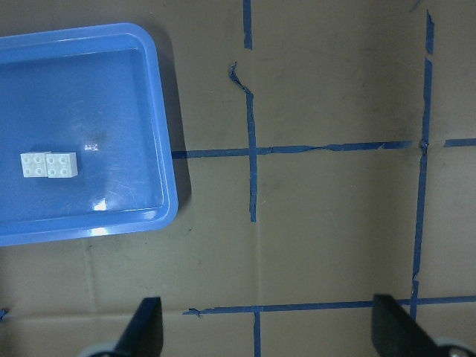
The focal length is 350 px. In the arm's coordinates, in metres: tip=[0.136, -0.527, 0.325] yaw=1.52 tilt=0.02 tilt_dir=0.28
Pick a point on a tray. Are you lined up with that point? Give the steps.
Tray: pixel (74, 89)
Spot straight below the gripper: (247, 189)
Offset right in the image ~ -0.229 m
Offset up in the image ~ 0.142 m
Image right, in the arm's axes = (cos(yaw), sin(yaw)) = (cos(1.52), sin(1.52)) = (0.051, 0.999)
Image up, in the arm's axes = (-sin(yaw), cos(yaw)) = (-0.999, 0.051)
Move = offset right * image right + offset up * image up = -0.229 * (0.051, 0.999) + 0.142 * (-0.999, 0.051) = (-0.154, -0.222) m
Target = tip + move = (0.136, -0.527) + (-0.154, -0.222) = (-0.018, -0.749) m
Length of the move = sqrt((-0.154)**2 + (-0.222)**2) = 0.270 m
Lined up (within 0.02 m)? 0.270 >= 0.02, so no
